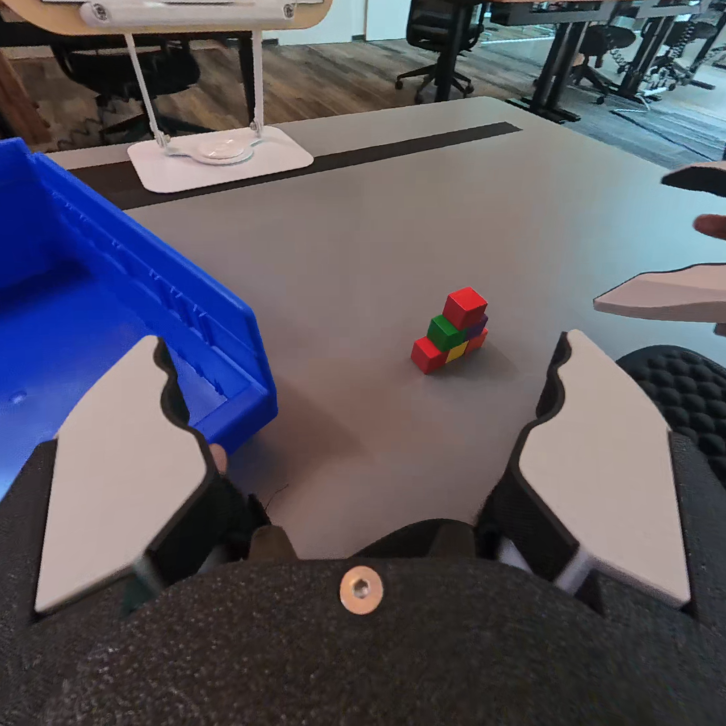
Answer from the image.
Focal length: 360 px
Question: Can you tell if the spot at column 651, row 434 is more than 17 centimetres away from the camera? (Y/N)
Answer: N

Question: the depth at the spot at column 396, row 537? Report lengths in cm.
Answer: 20.2 centimetres

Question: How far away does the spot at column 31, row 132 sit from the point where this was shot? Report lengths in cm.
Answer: 191.7 centimetres

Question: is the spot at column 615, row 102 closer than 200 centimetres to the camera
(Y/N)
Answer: N

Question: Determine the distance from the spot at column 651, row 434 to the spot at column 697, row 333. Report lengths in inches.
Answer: 13.8 inches

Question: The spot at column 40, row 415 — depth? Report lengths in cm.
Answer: 23.8 centimetres

